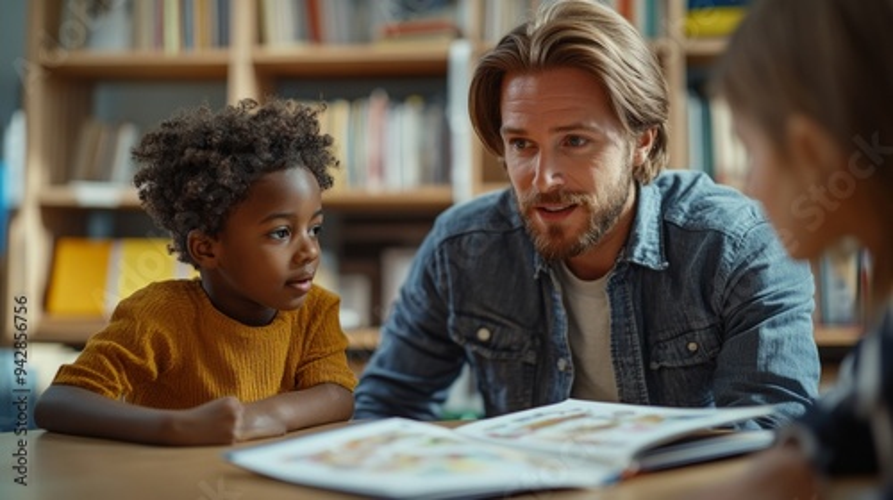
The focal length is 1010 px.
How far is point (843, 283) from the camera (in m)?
2.56
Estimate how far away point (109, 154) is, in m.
2.91
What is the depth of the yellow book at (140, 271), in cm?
286.3
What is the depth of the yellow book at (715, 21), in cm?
263.9
